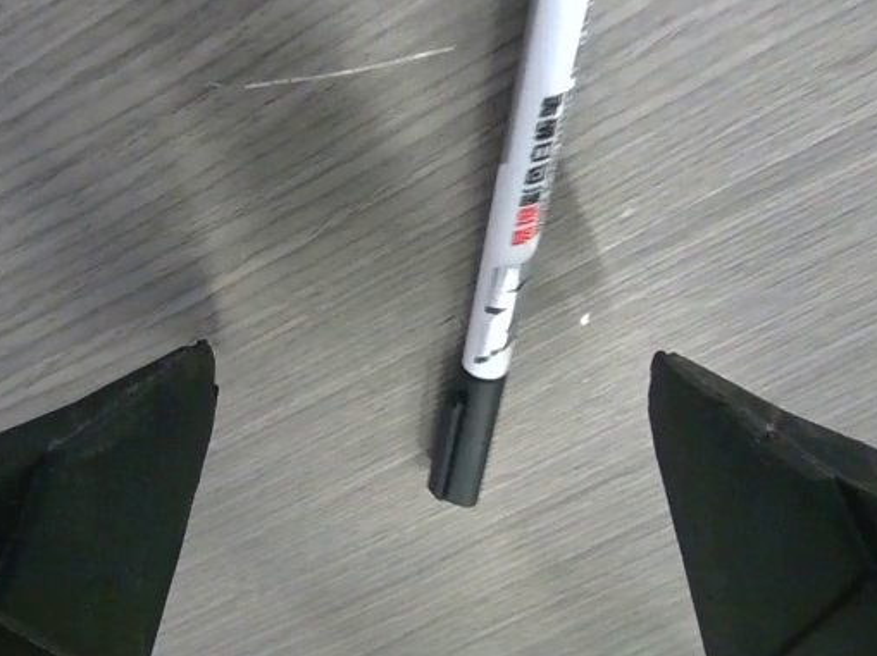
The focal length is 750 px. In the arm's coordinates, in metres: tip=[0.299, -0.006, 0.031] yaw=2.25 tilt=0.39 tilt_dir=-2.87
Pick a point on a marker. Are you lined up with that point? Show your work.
Marker: at (526, 186)
Going straight down, the gripper lands at: (418, 322)
Error right in the image ≈ 0.020 m
Error up in the image ≈ 0.035 m
Image right, in the arm's axes = (cos(yaw), sin(yaw)) = (cos(2.25), sin(2.25)) = (-0.628, 0.778)
Image up, in the arm's axes = (-sin(yaw), cos(yaw)) = (-0.778, -0.628)
Move = error right × image right + error up × image up = 0.020 × (-0.628, 0.778) + 0.035 × (-0.778, -0.628) = (-0.040, -0.006) m
Goal = tip + move = (0.299, -0.006) + (-0.040, -0.006) = (0.259, -0.012) m
Length of the move = √((-0.040)² + (-0.006)²) = 0.040 m
Lined up (within 0.02 m)? 0.040 ≥ 0.02, so no
